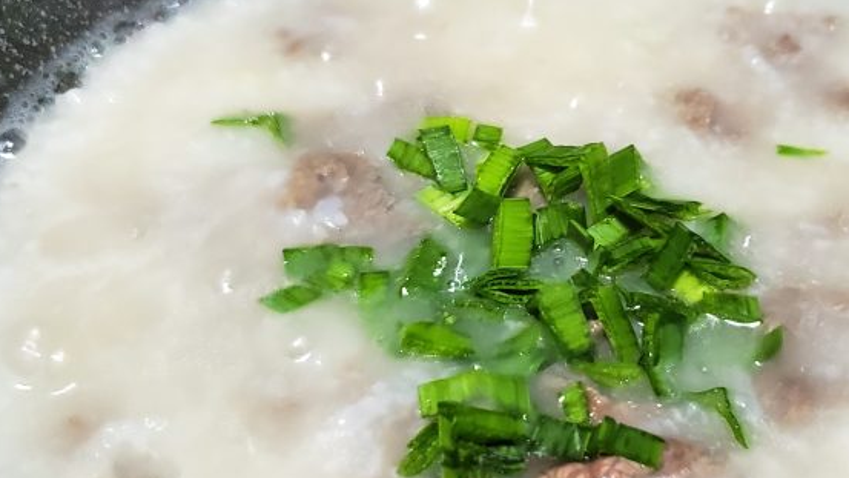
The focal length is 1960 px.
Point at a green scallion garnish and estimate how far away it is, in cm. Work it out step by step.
Position in the image: (536, 295)
Edges: (286, 257), (782, 335)
Apparent size = √((782 - 286)² + (335 - 257)²) = 502 px
Real size ≈ 10.0 cm
Depth = focal length × real size / apparent size = 1960 × 10.0 / 502 = 39.0 cm
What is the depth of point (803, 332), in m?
0.392
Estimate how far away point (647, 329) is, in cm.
37.4
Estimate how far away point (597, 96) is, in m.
0.444
